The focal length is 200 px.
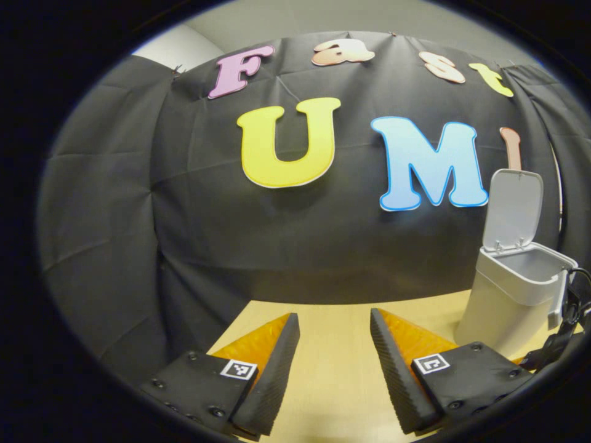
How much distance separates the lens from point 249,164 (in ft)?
1.718

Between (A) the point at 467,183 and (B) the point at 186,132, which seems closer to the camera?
(A) the point at 467,183

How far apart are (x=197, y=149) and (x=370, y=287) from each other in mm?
747

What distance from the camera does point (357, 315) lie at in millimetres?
492

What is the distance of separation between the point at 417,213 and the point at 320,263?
309mm

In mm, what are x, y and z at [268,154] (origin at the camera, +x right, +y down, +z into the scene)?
(-80, -206, 505)

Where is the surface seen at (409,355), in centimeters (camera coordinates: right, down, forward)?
(5.1, 7.5, 6.2)

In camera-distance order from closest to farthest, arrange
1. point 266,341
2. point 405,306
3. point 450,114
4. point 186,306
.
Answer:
point 266,341 < point 450,114 < point 405,306 < point 186,306

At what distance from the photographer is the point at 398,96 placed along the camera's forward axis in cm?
38.8

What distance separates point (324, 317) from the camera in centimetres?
51.1

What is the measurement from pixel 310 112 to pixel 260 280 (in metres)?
0.586

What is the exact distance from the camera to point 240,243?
0.586 m

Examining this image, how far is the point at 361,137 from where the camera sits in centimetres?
44.2

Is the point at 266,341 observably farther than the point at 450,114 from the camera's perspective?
No

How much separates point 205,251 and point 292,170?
42.5cm

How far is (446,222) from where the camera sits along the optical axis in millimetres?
420

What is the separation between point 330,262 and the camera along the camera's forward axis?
0.527 metres

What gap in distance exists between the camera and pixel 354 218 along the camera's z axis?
48.7cm

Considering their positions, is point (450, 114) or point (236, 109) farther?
point (236, 109)

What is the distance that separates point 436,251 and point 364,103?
0.516 metres

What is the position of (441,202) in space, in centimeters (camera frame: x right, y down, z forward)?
(38.1, -6.0, 41.5)

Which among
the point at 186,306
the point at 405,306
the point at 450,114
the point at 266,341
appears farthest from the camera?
the point at 186,306

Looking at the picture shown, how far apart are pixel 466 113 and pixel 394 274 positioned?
613 mm
